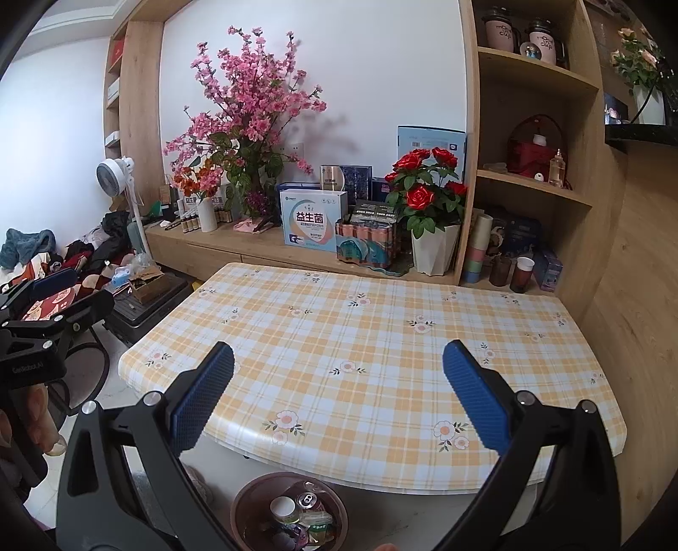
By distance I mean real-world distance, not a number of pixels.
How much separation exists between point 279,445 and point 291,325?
0.309 m

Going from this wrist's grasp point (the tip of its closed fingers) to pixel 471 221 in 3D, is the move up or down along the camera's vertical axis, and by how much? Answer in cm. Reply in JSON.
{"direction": "up", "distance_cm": 19.5}

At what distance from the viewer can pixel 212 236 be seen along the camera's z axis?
4.231 feet

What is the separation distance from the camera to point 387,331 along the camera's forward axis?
59.0cm

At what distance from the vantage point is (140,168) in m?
1.510

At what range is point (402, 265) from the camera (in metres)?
0.935

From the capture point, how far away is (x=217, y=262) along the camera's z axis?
1.222m

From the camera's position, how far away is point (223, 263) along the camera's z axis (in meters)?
1.203

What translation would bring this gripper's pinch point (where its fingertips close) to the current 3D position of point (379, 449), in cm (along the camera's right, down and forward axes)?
(6.1, 24.3, 20.8)

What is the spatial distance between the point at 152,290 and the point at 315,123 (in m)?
1.138

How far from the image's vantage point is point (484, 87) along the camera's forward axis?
70.7cm

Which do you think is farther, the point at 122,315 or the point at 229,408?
the point at 122,315

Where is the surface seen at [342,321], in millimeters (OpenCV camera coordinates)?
(7, 121, 626)

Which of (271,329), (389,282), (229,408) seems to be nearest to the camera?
(229,408)

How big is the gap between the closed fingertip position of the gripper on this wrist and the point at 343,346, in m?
0.442

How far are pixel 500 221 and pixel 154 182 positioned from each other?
2356 mm

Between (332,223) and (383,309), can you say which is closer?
(383,309)

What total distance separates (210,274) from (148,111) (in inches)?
61.46

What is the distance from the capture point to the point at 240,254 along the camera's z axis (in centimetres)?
111.0

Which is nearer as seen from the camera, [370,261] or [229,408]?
[229,408]

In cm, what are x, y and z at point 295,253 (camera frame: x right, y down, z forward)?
(-17.7, -7.5, 105.7)

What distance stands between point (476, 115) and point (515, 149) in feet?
1.028

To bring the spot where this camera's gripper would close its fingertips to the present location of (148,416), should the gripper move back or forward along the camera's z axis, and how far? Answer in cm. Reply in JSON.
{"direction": "back", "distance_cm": 7.5}

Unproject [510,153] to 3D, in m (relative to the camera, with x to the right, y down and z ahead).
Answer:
(0.636, -0.438, 0.744)

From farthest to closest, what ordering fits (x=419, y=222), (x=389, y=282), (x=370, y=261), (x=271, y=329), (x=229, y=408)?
1. (x=370, y=261)
2. (x=389, y=282)
3. (x=419, y=222)
4. (x=271, y=329)
5. (x=229, y=408)

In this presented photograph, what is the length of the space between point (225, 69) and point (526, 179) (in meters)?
1.300

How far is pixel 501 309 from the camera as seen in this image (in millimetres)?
640
